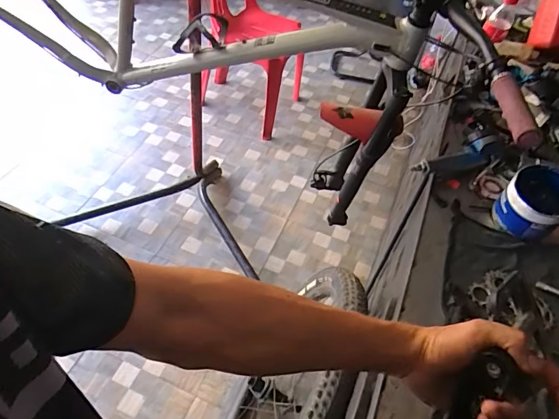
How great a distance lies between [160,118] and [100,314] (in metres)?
1.96

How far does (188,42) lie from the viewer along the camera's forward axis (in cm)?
97.8

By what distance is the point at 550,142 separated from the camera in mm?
899

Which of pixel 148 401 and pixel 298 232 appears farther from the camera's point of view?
pixel 298 232

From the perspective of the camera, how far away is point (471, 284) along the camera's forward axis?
2.283ft

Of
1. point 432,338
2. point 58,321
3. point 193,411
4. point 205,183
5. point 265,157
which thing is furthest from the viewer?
point 265,157

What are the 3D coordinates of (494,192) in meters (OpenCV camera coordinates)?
(0.403, -0.032, 0.839)

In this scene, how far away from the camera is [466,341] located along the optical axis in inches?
15.98

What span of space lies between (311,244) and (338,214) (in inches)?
20.73

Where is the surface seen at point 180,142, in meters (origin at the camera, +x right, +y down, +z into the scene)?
(-0.467, -0.316, 2.027)

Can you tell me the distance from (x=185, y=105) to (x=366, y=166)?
1371mm

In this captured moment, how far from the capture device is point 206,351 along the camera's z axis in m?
0.36

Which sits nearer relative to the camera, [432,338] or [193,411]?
[432,338]

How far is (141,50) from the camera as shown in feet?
7.98

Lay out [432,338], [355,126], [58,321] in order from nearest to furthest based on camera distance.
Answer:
[58,321]
[432,338]
[355,126]

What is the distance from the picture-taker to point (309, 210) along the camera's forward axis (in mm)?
1826

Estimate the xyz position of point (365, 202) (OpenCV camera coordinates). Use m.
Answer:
(0.372, -0.029, 1.907)

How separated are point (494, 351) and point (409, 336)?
0.07 meters

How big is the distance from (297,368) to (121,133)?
1.81 m

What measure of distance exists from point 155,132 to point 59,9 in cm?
97.8

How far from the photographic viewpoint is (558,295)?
69.0 cm

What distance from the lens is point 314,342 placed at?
39.8cm

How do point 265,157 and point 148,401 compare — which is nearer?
point 148,401
